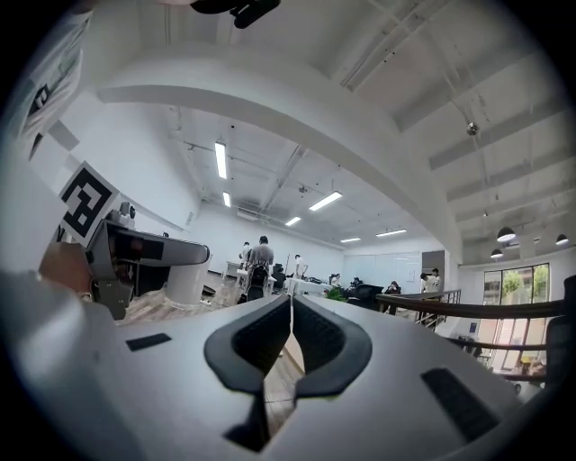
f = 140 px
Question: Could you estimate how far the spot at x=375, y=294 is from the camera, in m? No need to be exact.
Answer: 1.2 m

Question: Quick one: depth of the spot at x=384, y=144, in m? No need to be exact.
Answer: 1.4 m

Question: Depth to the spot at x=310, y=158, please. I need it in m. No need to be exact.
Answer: 3.1 m

